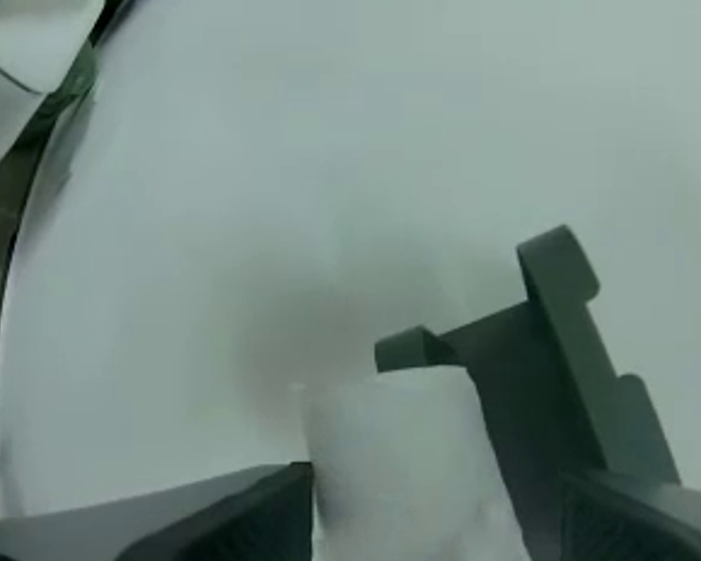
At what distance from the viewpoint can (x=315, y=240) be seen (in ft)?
0.967

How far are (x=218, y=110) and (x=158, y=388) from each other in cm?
33.5

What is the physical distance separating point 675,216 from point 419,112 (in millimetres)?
209

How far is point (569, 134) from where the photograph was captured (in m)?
0.212

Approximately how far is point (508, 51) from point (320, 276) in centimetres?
24.4

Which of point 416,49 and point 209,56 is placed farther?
point 209,56

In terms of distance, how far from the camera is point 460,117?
0.858ft

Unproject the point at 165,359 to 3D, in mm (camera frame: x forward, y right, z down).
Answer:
(351, -182, 74)

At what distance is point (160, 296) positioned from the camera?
385 mm

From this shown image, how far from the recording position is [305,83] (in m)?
0.379

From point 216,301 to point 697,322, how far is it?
362 mm

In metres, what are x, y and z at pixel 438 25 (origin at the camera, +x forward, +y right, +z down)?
(0.312, 0.075, -0.252)

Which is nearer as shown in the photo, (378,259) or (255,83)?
(378,259)

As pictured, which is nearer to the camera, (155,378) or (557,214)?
(557,214)

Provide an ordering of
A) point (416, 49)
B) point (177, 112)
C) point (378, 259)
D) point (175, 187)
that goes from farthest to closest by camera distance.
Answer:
1. point (177, 112)
2. point (175, 187)
3. point (416, 49)
4. point (378, 259)

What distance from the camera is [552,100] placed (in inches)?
8.88

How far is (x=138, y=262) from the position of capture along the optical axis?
43.3 centimetres

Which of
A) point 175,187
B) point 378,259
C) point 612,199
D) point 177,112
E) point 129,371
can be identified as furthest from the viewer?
point 177,112

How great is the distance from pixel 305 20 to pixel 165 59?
0.270 meters

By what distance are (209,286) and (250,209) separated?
0.081 m

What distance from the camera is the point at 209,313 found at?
0.334m

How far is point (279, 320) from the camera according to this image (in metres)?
0.289

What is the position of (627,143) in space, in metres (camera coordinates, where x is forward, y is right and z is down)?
(0.188, 0.177, -0.094)
